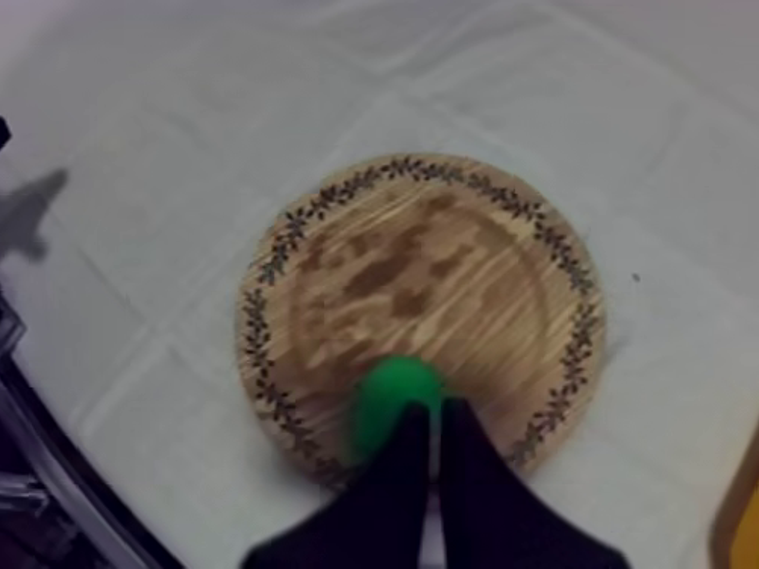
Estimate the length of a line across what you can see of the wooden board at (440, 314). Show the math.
Actual span ≈ 30.3 cm
Endpoints: (237, 330), (601, 302)
Span in the image = sqrt((601 - 237)^2 + (330 - 302)^2) = 365 px
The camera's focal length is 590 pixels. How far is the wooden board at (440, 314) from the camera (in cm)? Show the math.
Distance = focal length * actual span / span in the image = 590 * 30.3 / 365 = 49.0 cm
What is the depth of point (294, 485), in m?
0.43
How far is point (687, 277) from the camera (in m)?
0.50
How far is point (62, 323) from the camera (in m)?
0.47
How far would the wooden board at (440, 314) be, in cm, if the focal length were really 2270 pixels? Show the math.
Distance = focal length * actual span / span in the image = 2270 * 30.3 / 365 = 188.4 cm
